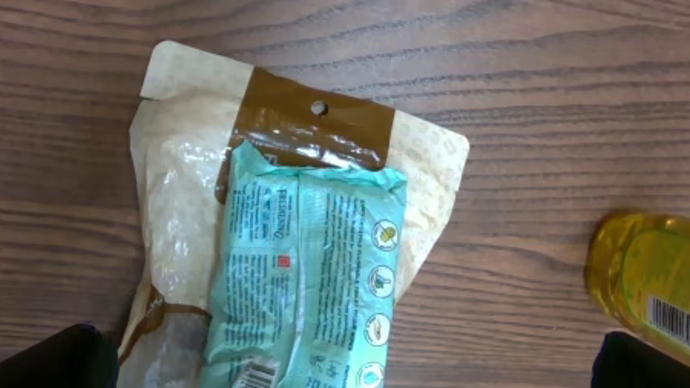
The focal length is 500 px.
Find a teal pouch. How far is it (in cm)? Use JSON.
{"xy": [304, 282], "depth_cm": 20.0}
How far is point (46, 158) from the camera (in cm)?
21.9
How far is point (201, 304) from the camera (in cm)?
20.5
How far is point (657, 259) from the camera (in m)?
0.232
